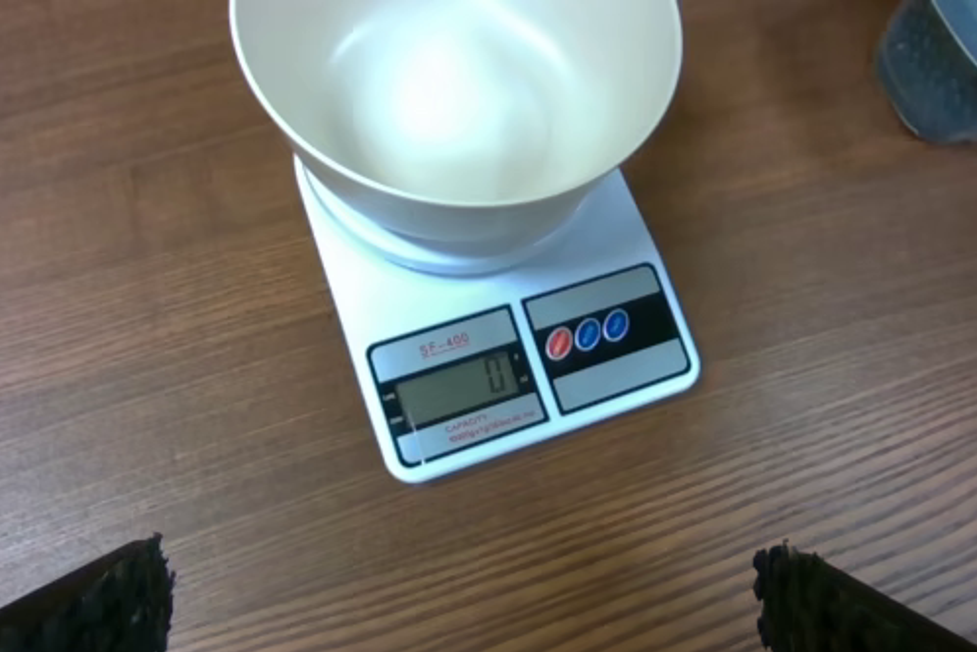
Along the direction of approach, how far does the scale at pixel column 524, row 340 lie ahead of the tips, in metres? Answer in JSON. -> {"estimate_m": 0.189}
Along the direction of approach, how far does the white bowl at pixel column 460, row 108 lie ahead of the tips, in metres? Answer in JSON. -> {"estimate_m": 0.243}
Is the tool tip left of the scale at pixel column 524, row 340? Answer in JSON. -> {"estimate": true}
